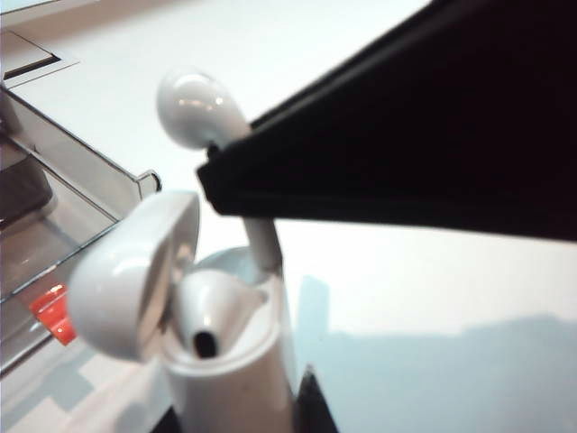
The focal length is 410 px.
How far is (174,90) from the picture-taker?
72mm

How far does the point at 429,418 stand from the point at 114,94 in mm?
381

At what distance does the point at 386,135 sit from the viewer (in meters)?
0.063

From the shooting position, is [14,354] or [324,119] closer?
[324,119]

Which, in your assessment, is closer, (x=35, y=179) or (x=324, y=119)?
(x=324, y=119)

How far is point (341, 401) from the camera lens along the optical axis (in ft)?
0.731

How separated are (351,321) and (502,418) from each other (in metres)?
0.096

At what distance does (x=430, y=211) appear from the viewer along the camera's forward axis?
0.211 feet

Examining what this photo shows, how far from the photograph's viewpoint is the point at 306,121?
6.5cm

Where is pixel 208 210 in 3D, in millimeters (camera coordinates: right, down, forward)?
(-66, -5, 308)

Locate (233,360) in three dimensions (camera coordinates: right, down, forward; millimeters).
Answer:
(-10, 22, 62)

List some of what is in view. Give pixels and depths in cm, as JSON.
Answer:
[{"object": "white earphone case", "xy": [231, 379], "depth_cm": 6.2}, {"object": "lid", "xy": [135, 271], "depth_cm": 6.3}]

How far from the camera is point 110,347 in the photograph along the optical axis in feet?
0.198

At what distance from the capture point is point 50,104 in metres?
0.379

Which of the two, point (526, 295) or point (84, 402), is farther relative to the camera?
point (526, 295)

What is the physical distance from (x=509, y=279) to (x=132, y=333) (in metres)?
0.294

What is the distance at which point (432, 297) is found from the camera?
0.276m

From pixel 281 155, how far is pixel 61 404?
0.687ft
